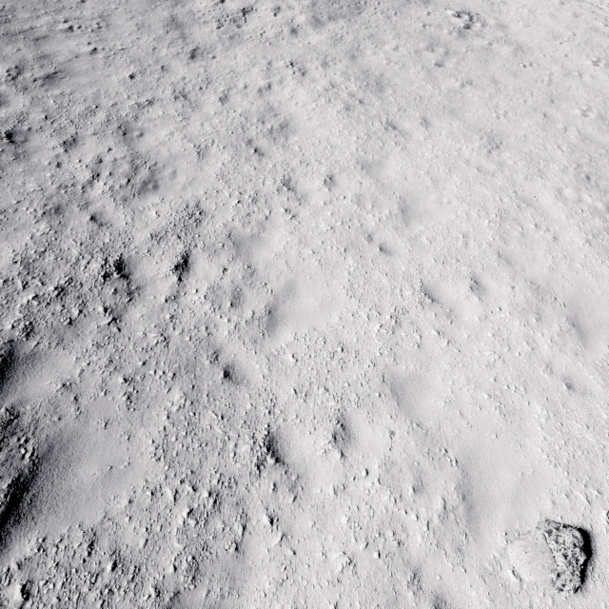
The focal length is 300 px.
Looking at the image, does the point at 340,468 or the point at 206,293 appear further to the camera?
the point at 206,293

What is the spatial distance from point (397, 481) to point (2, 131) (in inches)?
399

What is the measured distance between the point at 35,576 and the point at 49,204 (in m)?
5.89

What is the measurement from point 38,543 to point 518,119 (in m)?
14.4

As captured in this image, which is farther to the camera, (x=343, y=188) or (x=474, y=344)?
(x=343, y=188)

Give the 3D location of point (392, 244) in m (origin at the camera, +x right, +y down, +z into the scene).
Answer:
(1.96, -1.35, 6.79)

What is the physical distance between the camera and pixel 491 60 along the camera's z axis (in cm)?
1152

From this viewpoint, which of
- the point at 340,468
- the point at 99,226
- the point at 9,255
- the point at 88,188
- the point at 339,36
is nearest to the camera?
the point at 340,468

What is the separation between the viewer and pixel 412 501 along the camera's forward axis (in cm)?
438

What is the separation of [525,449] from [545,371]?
1.54 m

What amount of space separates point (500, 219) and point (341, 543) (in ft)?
24.8

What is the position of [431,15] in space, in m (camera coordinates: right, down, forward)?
(5.54, -12.59, 13.27)

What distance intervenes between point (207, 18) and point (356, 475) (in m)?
14.5

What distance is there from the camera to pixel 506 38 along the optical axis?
12703 mm

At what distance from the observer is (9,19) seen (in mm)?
8133

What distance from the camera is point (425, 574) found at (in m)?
3.98

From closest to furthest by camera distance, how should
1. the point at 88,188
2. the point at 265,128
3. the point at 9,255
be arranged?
the point at 9,255, the point at 88,188, the point at 265,128

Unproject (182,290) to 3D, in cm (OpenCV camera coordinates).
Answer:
(-225, -25, 561)

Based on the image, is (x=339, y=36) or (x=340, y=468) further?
(x=339, y=36)

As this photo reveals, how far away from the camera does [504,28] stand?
1330cm

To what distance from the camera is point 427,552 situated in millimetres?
4098

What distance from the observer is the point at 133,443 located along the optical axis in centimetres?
422

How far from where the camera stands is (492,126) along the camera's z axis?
9.30 meters
